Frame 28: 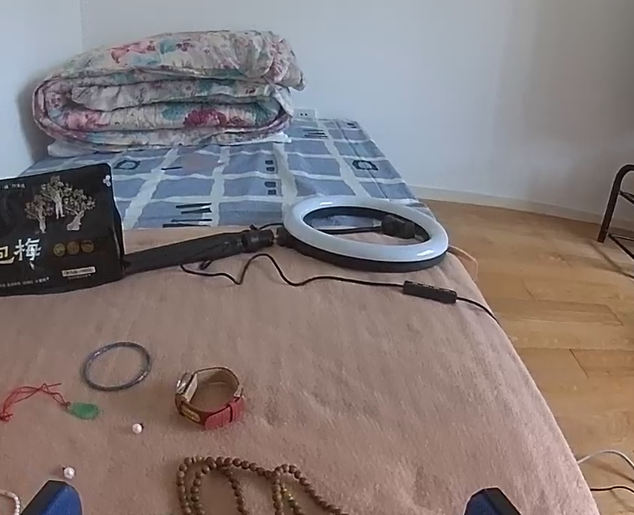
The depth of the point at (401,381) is 0.43 m.
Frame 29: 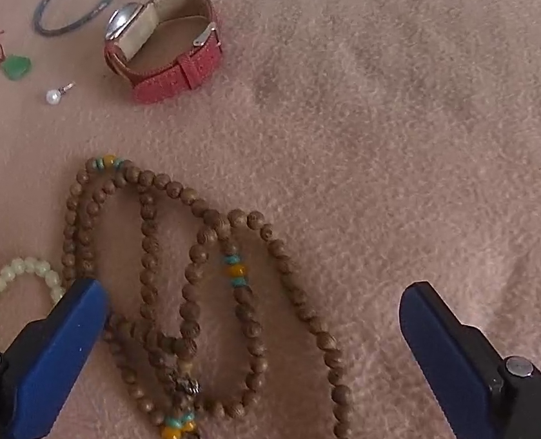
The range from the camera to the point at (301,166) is 0.16 m.
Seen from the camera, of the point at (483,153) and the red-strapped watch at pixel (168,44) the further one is the red-strapped watch at pixel (168,44).
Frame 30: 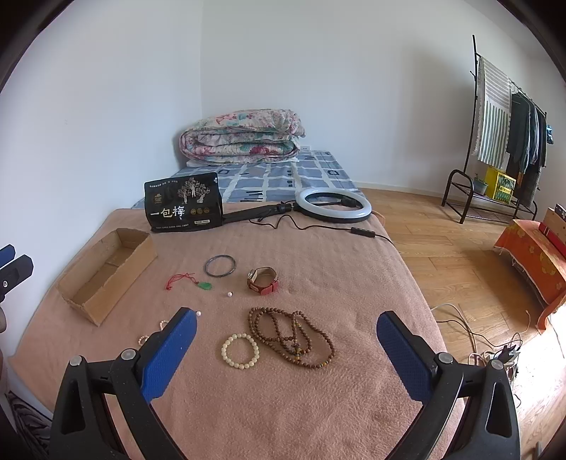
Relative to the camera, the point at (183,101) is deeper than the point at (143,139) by 0.30 m.
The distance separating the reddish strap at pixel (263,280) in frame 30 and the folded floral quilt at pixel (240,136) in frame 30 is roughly 1.02 m.
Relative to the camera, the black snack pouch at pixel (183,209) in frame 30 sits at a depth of 0.57 m.
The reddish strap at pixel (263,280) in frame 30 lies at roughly 0.43 m from the camera.
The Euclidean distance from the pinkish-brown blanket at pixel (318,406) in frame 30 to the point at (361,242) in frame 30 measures 0.41 m.
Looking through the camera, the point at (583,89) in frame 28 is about 1.68 m away.
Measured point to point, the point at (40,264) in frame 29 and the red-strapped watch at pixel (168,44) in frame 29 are 0.13 m apart.
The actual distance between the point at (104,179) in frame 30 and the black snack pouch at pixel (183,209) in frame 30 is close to 0.45 m.
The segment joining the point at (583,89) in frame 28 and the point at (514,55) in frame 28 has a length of 0.36 m.
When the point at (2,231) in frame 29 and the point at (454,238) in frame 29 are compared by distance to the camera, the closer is the point at (454,238) in frame 29.
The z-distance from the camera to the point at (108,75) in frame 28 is 1.09 m.
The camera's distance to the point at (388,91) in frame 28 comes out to 1.69 m.
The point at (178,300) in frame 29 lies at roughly 0.15 m from the camera.
